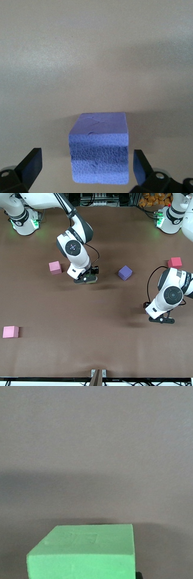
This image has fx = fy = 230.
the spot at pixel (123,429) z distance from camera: 196 millimetres
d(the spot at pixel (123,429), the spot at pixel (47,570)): 127 millimetres
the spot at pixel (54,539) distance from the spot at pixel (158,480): 101 millimetres
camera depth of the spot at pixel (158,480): 197 millimetres
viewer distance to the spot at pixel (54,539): 150 millimetres
